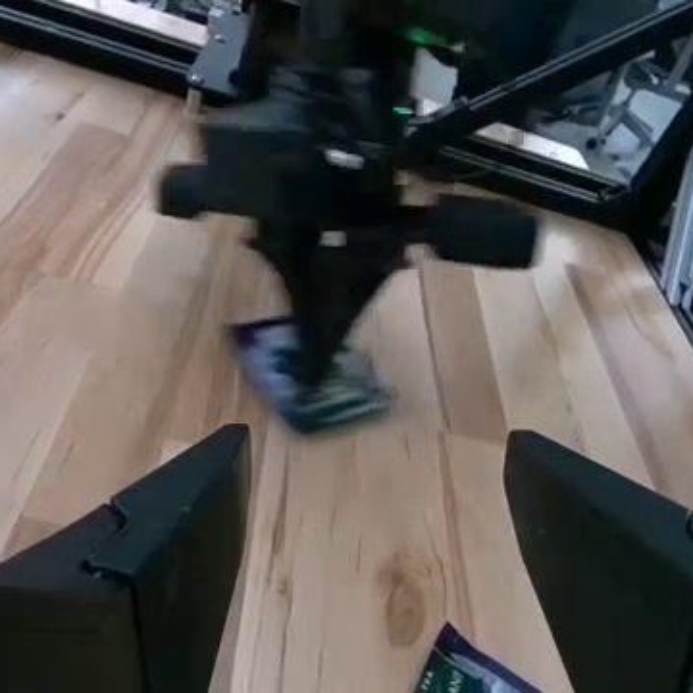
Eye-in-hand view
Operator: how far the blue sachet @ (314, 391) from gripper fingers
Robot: Approximately 213 mm
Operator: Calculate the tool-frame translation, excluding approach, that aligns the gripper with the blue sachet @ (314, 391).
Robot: Left by 22 mm and down by 73 mm
